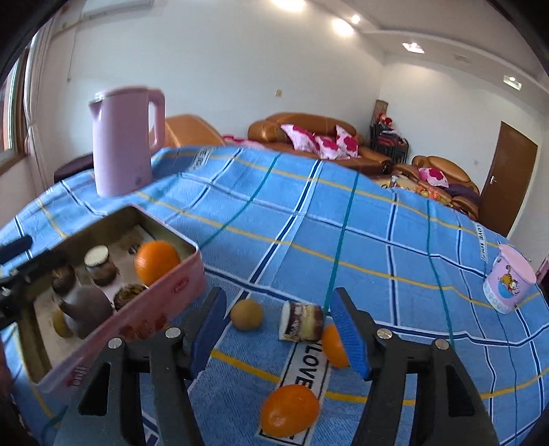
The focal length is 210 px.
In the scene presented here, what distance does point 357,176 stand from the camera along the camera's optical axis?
0.356 metres

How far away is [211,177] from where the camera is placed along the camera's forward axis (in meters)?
0.359

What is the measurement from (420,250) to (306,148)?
2.059 meters

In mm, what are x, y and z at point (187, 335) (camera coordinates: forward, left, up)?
(68, 34, -38)

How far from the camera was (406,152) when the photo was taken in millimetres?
3209

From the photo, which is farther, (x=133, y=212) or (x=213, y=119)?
(x=213, y=119)

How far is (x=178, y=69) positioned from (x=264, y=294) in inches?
93.60

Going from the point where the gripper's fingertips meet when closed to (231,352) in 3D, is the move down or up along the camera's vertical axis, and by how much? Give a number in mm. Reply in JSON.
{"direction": "down", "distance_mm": 54}

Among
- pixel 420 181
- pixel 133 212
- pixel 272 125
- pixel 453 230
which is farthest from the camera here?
pixel 420 181

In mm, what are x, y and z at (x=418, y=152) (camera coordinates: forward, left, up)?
(3103, -2672, 1580)

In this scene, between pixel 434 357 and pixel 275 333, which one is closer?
pixel 434 357

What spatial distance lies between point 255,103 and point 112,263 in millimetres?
2610

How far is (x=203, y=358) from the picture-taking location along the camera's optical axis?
0.225 ft

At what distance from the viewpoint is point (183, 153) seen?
420mm

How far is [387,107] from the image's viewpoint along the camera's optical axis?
3.276m

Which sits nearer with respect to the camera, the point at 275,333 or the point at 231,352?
the point at 231,352

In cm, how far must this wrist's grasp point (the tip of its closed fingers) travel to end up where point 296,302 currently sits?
7.3

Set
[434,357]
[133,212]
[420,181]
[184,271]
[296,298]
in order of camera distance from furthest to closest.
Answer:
1. [420,181]
2. [133,212]
3. [296,298]
4. [184,271]
5. [434,357]

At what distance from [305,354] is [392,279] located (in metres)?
0.152

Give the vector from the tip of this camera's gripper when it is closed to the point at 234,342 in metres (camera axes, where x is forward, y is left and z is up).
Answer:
(0.023, 0.035, -0.049)

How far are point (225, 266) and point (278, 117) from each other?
2.596 m

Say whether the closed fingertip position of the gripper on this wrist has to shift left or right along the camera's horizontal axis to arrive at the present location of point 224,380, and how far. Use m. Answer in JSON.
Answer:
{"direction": "left", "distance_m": 0.039}

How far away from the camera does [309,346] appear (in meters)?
0.158

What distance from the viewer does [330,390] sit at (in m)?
0.126

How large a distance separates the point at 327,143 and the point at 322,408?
8.656 ft

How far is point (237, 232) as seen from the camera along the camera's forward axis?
27.8 cm

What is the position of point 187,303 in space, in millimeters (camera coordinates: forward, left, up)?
(173, 81, -61)
